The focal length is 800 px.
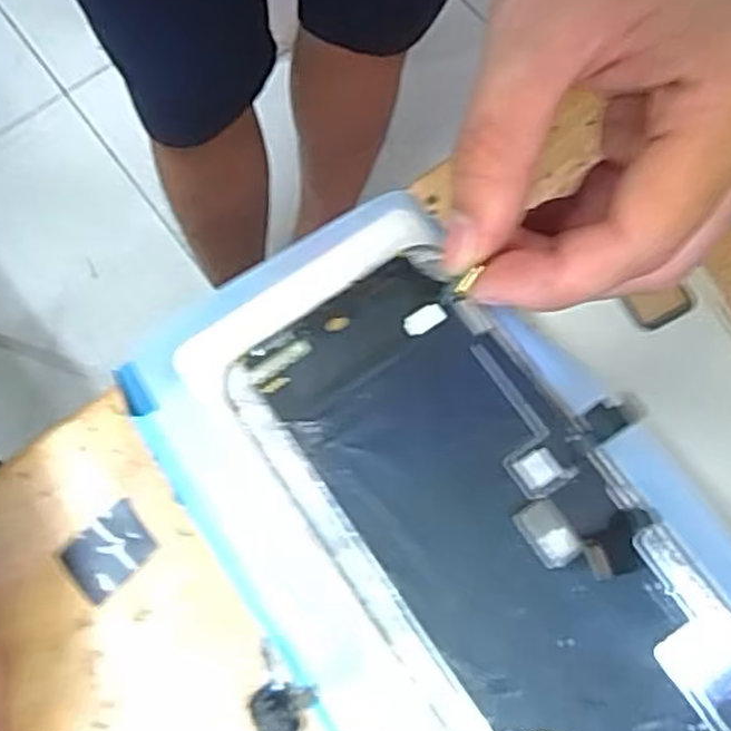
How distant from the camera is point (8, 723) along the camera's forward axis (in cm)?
31.2

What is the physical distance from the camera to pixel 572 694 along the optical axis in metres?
0.186

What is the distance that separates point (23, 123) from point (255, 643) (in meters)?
1.150

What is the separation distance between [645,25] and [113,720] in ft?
1.002

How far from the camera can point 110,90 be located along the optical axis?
1.233 metres

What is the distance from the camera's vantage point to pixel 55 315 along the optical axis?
111.8 centimetres

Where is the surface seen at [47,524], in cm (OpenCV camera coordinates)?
(-13.7, 6.9, 34.1)

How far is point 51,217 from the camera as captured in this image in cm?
119.3

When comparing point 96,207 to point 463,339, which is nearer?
point 463,339

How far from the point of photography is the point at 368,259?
226 mm

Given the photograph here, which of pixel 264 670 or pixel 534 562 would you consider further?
pixel 264 670

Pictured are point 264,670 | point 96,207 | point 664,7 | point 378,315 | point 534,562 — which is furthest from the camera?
point 96,207

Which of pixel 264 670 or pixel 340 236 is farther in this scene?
pixel 264 670

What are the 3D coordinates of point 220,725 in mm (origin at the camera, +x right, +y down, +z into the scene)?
(-59, 146, 317)

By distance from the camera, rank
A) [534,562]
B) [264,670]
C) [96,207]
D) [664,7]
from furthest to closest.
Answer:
[96,207] > [264,670] > [534,562] > [664,7]

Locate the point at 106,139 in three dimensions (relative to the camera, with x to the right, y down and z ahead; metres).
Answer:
(-0.397, -0.344, 1.225)

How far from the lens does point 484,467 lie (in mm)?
206

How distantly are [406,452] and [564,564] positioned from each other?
0.048 metres

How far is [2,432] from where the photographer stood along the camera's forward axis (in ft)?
3.558

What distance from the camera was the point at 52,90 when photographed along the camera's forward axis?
1252 millimetres

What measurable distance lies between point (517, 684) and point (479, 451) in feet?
0.187

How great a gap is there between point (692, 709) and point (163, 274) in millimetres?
1071

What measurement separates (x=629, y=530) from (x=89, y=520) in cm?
23.6
